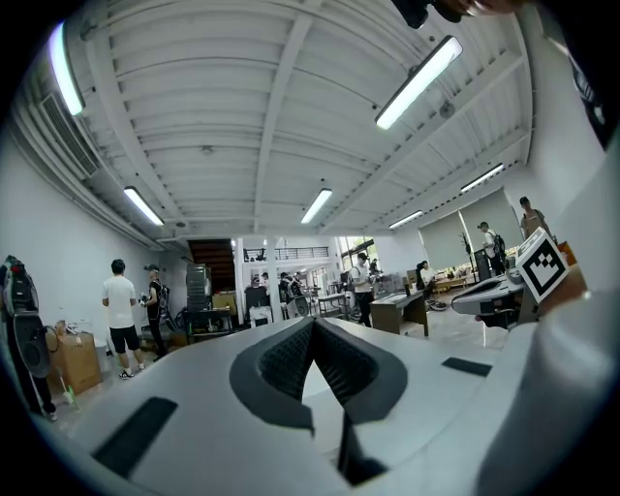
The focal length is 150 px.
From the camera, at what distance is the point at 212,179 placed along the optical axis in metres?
1.896

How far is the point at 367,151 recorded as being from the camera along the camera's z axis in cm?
184.9

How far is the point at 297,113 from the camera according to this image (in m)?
1.228

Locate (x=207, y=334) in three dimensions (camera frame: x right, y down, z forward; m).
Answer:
(-2.268, 1.925, 2.477)

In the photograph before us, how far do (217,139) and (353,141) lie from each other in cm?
168.6

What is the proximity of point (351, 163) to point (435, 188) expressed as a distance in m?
2.420

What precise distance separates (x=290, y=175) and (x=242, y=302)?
3240mm

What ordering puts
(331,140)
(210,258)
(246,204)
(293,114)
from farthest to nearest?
1. (210,258)
2. (246,204)
3. (331,140)
4. (293,114)

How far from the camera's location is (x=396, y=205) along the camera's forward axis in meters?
3.749

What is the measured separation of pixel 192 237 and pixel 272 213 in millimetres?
2102

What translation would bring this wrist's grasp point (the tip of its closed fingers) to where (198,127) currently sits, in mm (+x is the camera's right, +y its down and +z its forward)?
(-1238, -1325, 957)

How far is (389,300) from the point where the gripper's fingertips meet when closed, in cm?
214.6

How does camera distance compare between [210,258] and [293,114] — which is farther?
[210,258]

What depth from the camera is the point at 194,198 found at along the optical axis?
2.176 m

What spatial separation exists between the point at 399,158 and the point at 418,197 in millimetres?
2012

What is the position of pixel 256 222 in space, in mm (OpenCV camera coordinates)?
(-1255, -519, 3103)

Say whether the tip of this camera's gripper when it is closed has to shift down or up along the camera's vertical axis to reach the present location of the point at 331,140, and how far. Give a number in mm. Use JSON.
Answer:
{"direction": "up", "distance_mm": 1398}

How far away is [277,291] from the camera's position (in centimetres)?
343.9

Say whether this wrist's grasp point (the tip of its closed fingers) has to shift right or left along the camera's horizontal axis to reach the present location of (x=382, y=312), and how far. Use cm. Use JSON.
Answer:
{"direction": "right", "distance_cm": 93.7}

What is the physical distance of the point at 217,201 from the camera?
2.448 metres

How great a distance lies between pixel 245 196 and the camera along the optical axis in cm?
249.2

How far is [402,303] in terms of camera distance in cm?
164.2

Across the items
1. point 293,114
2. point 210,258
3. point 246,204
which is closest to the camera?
point 293,114

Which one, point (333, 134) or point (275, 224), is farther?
point (275, 224)

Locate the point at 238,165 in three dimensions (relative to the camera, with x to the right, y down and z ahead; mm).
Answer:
(-1034, -1125, 1769)

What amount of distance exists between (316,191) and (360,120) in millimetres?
1517

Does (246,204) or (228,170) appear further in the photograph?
(246,204)
